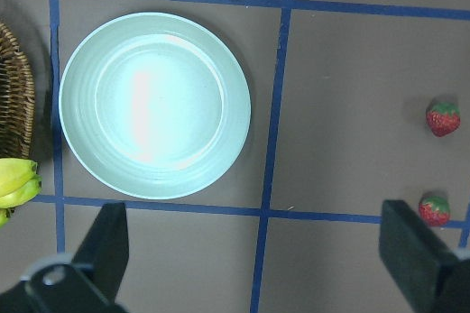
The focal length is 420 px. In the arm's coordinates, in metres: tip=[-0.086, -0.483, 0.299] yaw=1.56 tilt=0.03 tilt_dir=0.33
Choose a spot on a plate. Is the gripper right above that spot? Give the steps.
Plate: at (154, 93)
Where the gripper would land: (237, 81)
Offset right in the picture ≈ -0.088 m
Offset up in the picture ≈ -0.013 m
Picture right, in the arm's axes = (cos(yaw), sin(yaw)) = (cos(1.56), sin(1.56)) = (0.011, 1.000)
Picture up, in the arm's axes = (-sin(yaw), cos(yaw)) = (-1.000, 0.011)
Move = offset right × picture right + offset up × picture up = -0.088 × (0.011, 1.000) + (-0.013) × (-1.000, 0.011) = (0.012, -0.088) m
Goal = tip + move = (-0.086, -0.483) + (0.012, -0.088) = (-0.074, -0.571) m
Distance to move = √(0.012² + (-0.088)²) = 0.089 m
Lined up (within 0.02 m)? 0.089 ≥ 0.02, so no
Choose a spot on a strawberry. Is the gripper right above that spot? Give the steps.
Strawberry: at (443, 117)
Where the gripper would land: (237, 81)
Offset right in the picture ≈ 0.210 m
Offset up in the picture ≈ -0.040 m
Picture right, in the arm's axes = (cos(yaw), sin(yaw)) = (cos(1.56), sin(1.56)) = (0.011, 1.000)
Picture up, in the arm's axes = (-sin(yaw), cos(yaw)) = (-1.000, 0.011)
Move = offset right × picture right + offset up × picture up = 0.210 × (0.011, 1.000) + (-0.040) × (-1.000, 0.011) = (0.042, 0.210) m
Goal = tip + move = (-0.086, -0.483) + (0.042, 0.210) = (-0.044, -0.273) m
Distance to move = √(0.042² + 0.210²) = 0.214 m
Lined up (within 0.02 m)? 0.214 ≥ 0.02, so no
